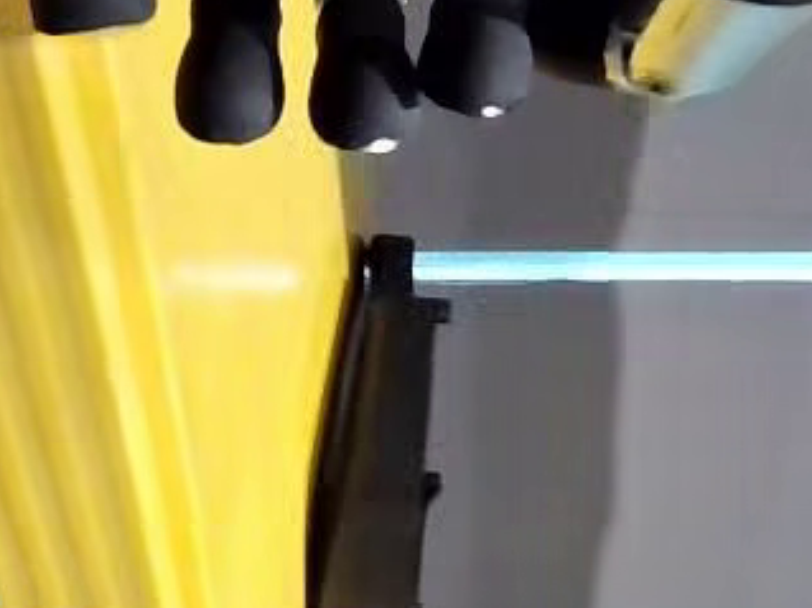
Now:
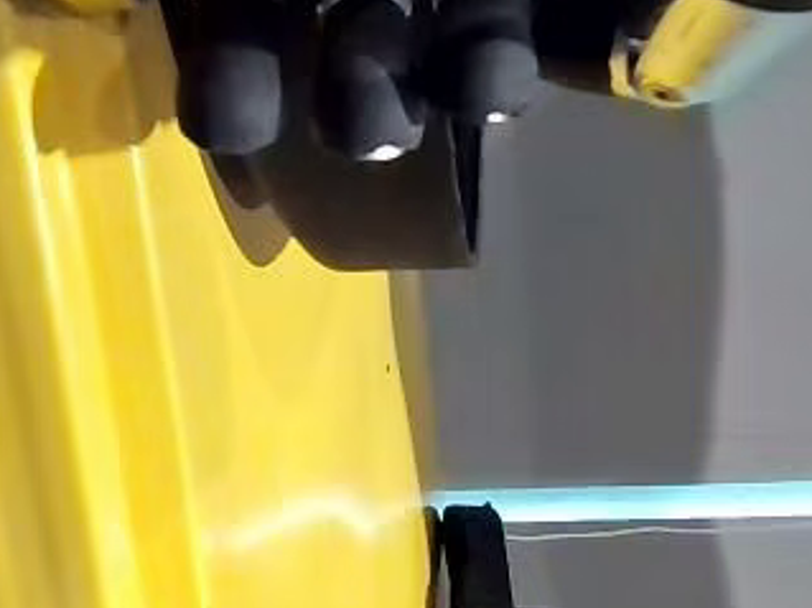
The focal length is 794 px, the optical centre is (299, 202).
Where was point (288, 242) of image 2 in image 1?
out of view
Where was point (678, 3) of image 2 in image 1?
on the gripper
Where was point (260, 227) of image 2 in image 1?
out of view
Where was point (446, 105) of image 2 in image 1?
on the gripper
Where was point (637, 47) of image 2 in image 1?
on the gripper
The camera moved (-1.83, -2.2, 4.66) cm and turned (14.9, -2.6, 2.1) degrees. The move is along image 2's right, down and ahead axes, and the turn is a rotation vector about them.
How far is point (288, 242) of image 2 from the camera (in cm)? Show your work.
In image 1: out of view, so can't triangulate
Depth ≈ 17.4 cm
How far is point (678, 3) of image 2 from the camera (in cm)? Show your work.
In image 1: it moves with the camera, so can't triangulate
Depth ≈ 8.4 cm
